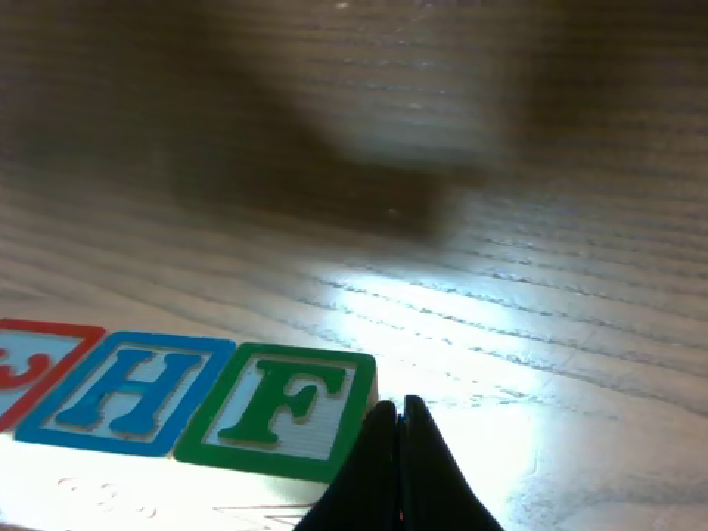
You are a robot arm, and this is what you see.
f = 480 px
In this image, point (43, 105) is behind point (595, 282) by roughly 42 mm.
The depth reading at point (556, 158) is 124 mm.
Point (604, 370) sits 138 mm from the camera.
